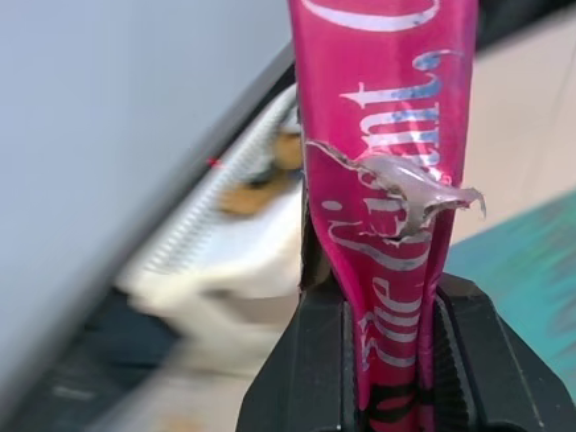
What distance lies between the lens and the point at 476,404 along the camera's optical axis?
6.1cm

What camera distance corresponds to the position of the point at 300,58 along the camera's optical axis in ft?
0.236

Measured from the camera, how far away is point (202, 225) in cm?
60.1

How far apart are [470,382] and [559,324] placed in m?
0.197

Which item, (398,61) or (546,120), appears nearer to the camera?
(398,61)

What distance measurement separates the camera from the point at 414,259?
0.070 metres

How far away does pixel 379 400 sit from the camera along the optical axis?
0.080 metres

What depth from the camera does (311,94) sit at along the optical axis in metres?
0.072

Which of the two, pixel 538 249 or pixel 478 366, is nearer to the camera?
pixel 478 366

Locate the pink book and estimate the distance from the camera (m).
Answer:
[379, 108], 0.069 m

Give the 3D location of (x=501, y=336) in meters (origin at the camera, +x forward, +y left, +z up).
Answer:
(0.067, -0.029, -0.016)

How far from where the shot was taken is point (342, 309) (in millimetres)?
74

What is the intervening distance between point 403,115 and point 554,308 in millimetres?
210

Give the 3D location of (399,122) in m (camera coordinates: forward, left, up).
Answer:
(0.069, -0.015, 0.012)

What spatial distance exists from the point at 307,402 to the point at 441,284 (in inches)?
1.12

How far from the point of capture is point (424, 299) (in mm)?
75

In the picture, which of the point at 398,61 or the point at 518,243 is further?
the point at 518,243

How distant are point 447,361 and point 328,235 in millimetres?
24
